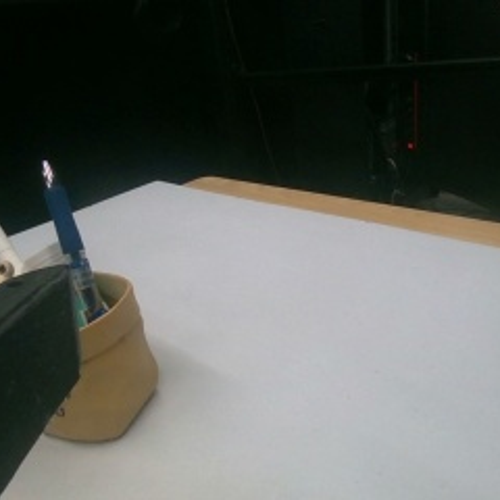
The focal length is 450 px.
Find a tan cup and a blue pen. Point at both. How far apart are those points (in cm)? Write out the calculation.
Tan cup: pixel (113, 390), depth ≈ 24.9 cm
Blue pen: pixel (86, 292), depth ≈ 26.0 cm
Difference in the image plane ≈ 5.6 cm
Depth difference = 26.0 − 24.9 = 1.1 cm
Distance = √(difference in the image plane² + depth difference²) = √(5.6² + 1.1²) = 5.7 cm
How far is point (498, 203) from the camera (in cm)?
181.8
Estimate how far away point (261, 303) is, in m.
0.373
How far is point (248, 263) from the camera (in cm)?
44.1
